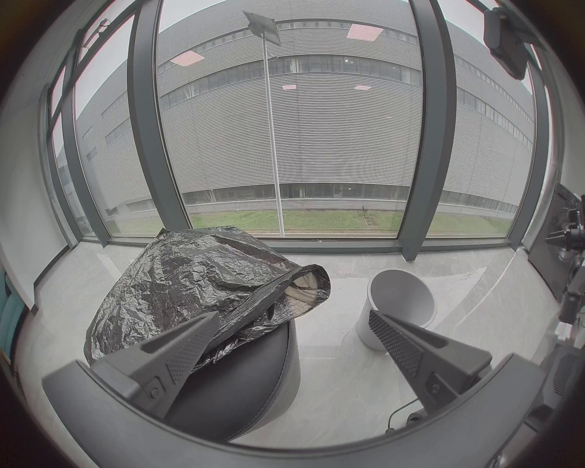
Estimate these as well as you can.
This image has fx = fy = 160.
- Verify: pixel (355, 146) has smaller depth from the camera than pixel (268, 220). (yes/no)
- Yes
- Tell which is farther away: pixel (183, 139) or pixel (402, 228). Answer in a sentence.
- It would be pixel (402, 228).
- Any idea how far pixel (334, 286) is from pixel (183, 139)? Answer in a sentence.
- My estimate is 111.8 cm.
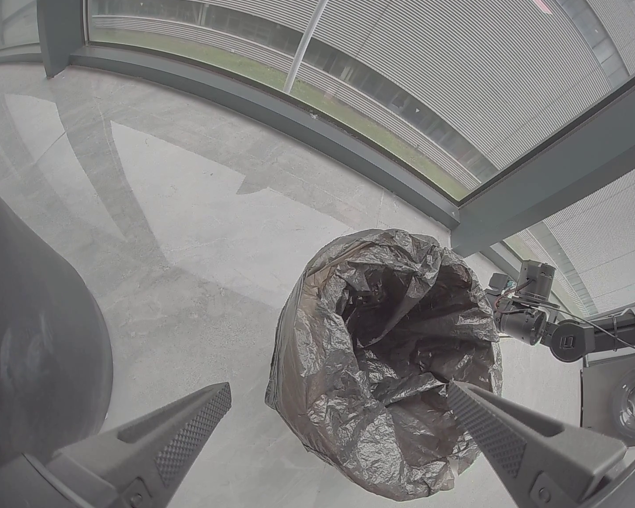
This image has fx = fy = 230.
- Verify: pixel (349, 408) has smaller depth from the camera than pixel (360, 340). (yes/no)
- Yes
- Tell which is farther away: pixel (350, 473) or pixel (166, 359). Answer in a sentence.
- It would be pixel (166, 359).
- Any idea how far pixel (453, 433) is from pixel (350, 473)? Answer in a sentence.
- My estimate is 13.8 cm.
